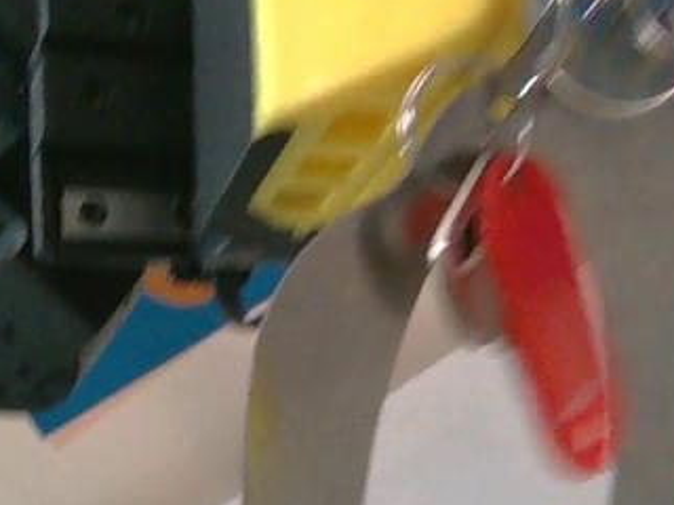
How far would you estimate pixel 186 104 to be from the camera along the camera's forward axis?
0.173 m

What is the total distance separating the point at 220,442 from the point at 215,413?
3.2 centimetres

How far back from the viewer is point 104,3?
16.5 centimetres

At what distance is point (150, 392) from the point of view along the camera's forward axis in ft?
2.588

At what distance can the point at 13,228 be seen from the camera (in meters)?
0.260

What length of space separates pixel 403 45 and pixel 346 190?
0.034 m

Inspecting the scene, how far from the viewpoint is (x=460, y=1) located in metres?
0.112

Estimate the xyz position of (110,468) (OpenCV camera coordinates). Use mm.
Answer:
(-219, 209, 785)

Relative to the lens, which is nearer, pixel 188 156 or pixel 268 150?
pixel 268 150

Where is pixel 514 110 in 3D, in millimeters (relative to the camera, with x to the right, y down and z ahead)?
(27, -21, 126)

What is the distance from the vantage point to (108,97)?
168mm

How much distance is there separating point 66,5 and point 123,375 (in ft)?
2.142

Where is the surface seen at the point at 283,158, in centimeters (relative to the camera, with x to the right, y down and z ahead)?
(-0.8, -1.4, 13.0)

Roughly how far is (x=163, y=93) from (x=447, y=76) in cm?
7.6

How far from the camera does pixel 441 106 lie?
120 millimetres

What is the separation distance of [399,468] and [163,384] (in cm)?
24.5

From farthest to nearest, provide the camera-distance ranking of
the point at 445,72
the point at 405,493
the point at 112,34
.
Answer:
the point at 405,493
the point at 112,34
the point at 445,72

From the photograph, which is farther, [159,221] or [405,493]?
[405,493]

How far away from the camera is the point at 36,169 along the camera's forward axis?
169 millimetres

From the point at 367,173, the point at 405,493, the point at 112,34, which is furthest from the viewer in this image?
the point at 405,493

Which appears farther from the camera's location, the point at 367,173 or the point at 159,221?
the point at 159,221

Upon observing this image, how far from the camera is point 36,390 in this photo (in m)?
0.269

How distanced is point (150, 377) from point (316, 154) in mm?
693
